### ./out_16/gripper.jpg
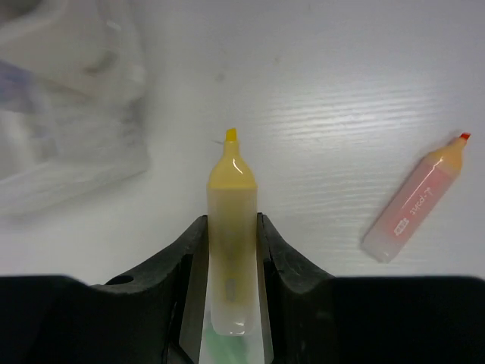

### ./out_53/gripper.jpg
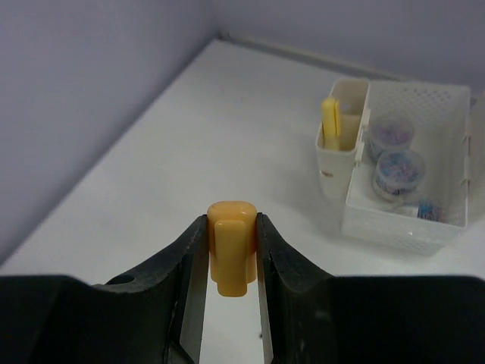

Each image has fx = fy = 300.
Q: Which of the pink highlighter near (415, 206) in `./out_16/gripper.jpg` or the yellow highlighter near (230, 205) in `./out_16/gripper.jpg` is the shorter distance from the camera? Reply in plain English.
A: The yellow highlighter, it seems.
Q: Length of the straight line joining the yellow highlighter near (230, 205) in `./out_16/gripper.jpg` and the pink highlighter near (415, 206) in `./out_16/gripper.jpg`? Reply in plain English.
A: I'd say 14.6 cm.
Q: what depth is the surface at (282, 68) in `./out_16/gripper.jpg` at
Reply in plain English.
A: The surface at (282, 68) in `./out_16/gripper.jpg` sits about 23.7 cm away.
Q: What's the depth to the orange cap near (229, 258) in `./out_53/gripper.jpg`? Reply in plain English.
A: The camera is 13.5 cm from the orange cap near (229, 258) in `./out_53/gripper.jpg`.
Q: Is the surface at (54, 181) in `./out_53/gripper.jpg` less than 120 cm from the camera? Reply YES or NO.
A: YES
